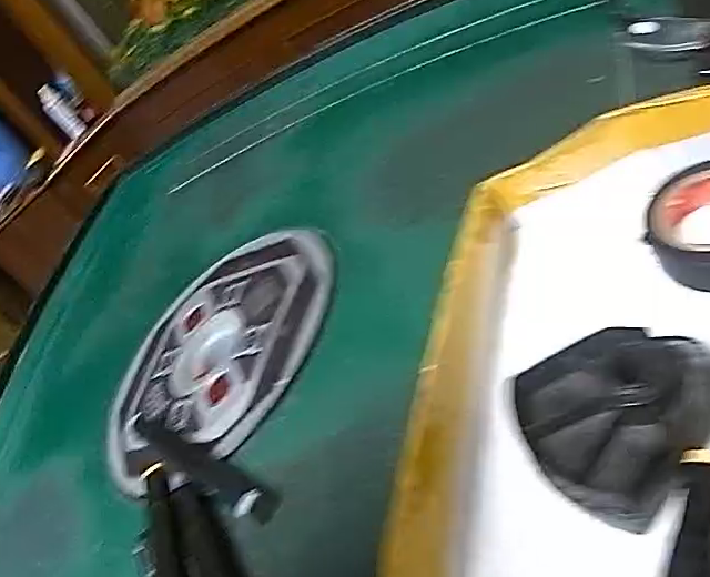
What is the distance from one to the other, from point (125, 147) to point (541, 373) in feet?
5.414

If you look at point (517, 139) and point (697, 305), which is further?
point (517, 139)

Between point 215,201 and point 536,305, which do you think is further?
point 215,201

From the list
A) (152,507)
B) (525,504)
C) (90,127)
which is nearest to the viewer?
(525,504)

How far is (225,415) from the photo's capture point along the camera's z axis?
363 mm

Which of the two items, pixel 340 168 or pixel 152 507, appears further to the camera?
pixel 340 168

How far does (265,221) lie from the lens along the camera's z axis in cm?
49.7

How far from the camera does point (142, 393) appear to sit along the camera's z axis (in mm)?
445

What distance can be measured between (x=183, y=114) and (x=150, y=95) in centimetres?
9.8

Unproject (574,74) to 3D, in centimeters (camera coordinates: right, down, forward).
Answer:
(12.7, -13.7, 39.7)

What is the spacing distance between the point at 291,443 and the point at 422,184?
0.567 feet

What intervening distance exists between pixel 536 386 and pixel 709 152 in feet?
0.418

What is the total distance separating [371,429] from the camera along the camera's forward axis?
0.949ft

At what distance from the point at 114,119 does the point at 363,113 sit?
4.189 ft

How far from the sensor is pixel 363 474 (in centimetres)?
27.5

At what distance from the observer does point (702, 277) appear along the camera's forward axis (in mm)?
226

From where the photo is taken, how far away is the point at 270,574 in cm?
27.1

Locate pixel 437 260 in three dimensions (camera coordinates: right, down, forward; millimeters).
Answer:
(41, -14, 341)

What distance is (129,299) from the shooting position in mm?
576

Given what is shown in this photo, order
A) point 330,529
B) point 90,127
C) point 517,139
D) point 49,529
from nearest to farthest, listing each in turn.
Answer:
point 330,529
point 517,139
point 49,529
point 90,127

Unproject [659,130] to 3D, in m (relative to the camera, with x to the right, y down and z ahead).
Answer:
(0.119, -0.069, 0.255)

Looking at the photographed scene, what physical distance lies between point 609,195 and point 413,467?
0.148 metres

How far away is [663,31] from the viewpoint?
351 mm
